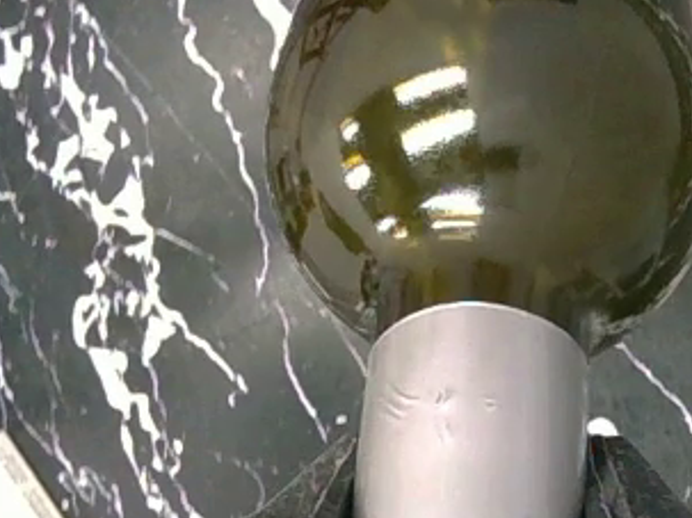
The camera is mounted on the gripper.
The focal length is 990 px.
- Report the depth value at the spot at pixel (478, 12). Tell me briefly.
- It's 13.3cm away.
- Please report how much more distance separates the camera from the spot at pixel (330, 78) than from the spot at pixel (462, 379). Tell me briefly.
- About 2.2cm further away.
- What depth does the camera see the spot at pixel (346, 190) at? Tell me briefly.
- Maybe 13.5cm.
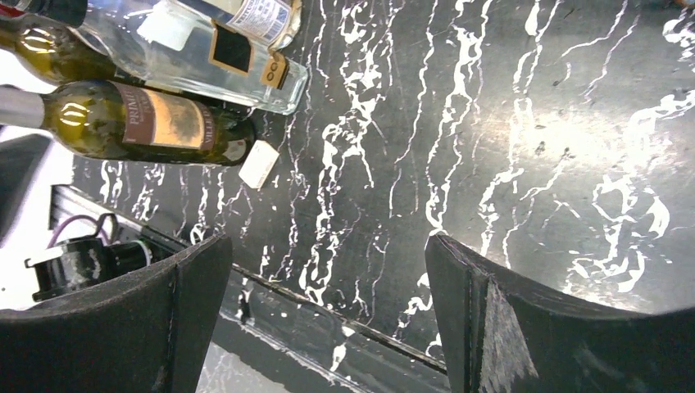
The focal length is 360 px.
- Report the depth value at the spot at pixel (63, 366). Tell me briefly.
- It's 6.0cm away.
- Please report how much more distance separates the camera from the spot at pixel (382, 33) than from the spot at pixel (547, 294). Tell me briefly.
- About 29.8cm further away.
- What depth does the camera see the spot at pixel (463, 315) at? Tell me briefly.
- Maybe 10.4cm.
